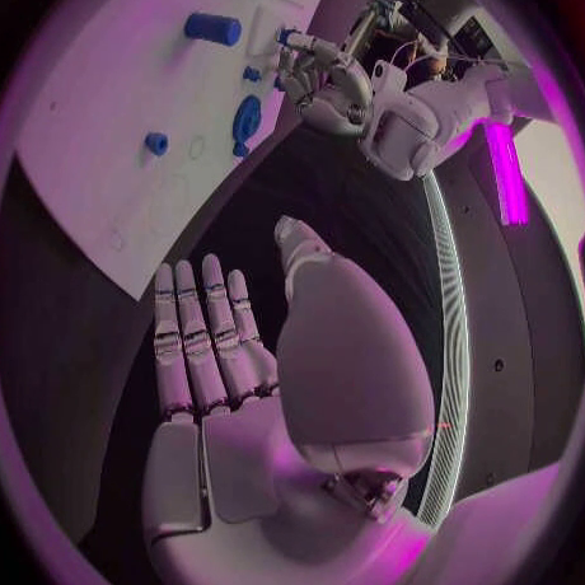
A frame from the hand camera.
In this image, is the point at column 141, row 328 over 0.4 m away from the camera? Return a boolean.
false

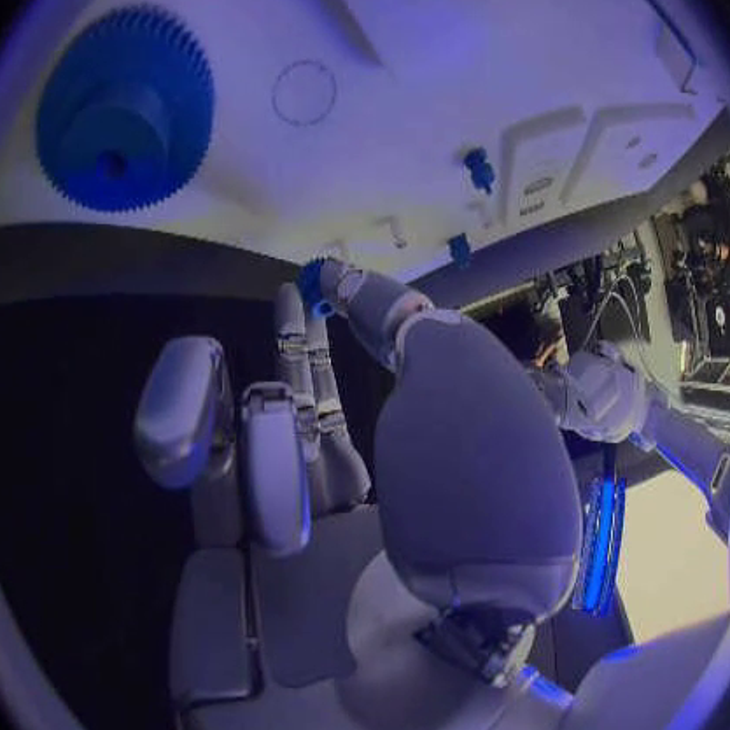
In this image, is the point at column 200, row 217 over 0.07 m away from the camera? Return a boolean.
true

